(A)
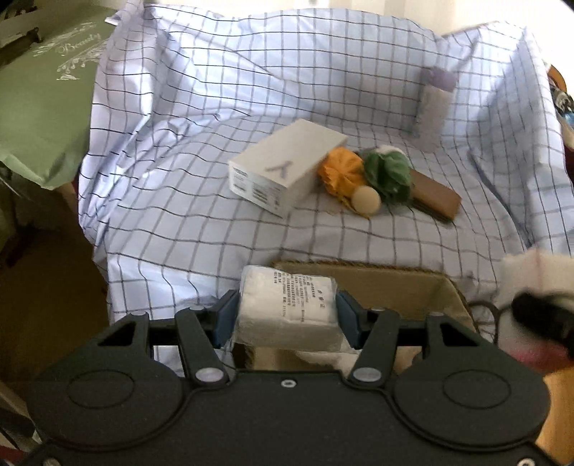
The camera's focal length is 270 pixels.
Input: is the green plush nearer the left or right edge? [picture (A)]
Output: right
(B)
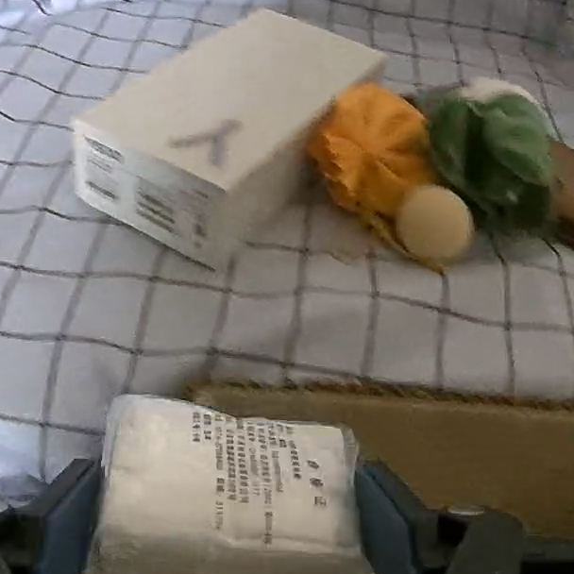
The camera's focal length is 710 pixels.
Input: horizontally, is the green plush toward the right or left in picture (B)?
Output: right
